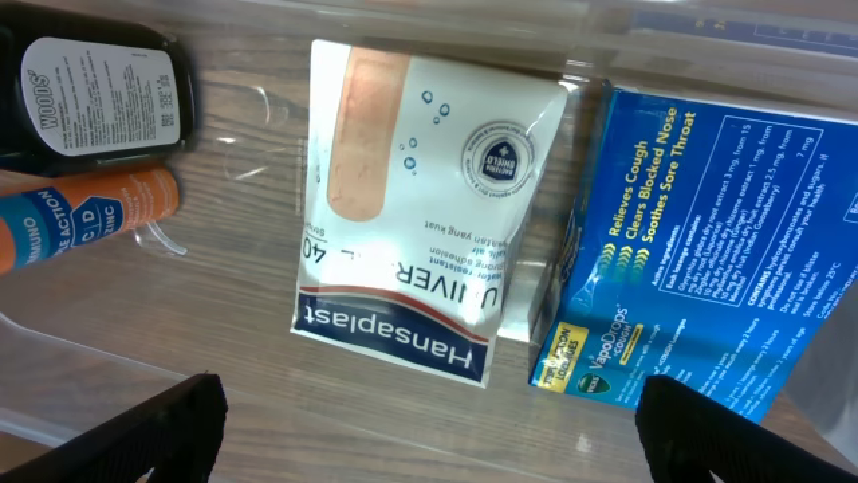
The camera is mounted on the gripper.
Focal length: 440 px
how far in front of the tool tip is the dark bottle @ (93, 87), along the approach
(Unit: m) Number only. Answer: 0.085
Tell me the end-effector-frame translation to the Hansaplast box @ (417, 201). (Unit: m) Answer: 0.003 left / 0.025 up / 0.059 forward
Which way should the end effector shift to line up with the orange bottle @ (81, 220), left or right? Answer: left
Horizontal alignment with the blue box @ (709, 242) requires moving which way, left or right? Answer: right
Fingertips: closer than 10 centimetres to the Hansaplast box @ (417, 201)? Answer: yes
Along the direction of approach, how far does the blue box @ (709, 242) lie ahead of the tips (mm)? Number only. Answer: 43
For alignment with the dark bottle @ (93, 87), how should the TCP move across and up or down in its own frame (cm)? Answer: 11.6 left / 5.7 up
